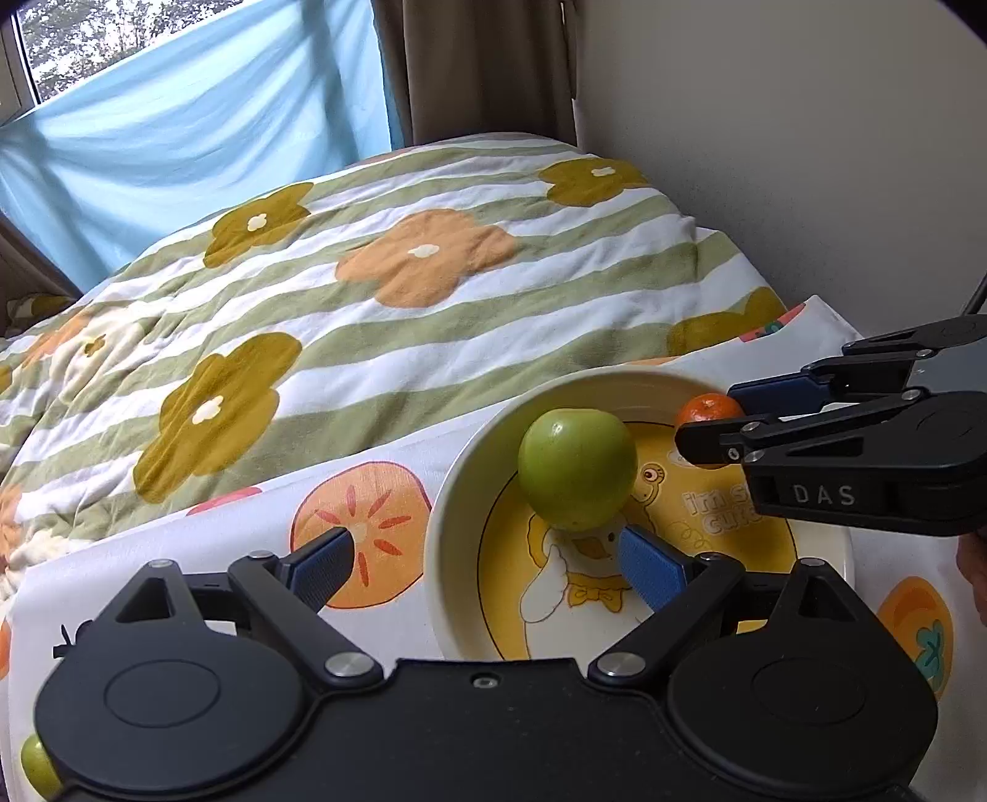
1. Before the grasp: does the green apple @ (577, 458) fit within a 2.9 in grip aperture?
yes
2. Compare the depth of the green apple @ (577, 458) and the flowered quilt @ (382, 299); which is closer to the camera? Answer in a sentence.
Of the green apple @ (577, 458) and the flowered quilt @ (382, 299), the shallower in depth is the green apple.
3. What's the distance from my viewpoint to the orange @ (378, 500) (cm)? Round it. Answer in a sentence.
Seen from the camera, the orange @ (378, 500) lies at a depth of 24 cm.
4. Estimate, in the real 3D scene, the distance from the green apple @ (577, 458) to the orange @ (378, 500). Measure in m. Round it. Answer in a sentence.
The orange @ (378, 500) lies at a distance from the green apple @ (577, 458) of about 0.11 m.
